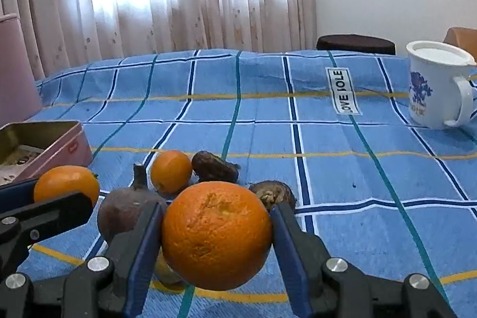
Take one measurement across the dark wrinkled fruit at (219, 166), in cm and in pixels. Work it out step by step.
Physical size ≈ 4.0 cm
Edge pixels: (191, 165), (239, 168)
Size in the image = √((239 - 191)² + (168 - 165)²) = 48 px
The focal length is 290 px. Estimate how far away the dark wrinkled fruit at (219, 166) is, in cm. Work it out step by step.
Distance from the camera = focal length × physical size / size in the image = 290 × 4.0 / 48 = 24.2 cm
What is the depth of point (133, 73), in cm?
50.1
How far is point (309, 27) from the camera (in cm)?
226.8
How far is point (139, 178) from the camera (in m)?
0.19
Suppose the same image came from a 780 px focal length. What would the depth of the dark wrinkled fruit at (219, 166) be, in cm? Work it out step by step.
Distance from the camera = focal length × physical size / size in the image = 780 × 4.0 / 48 = 65.0 cm
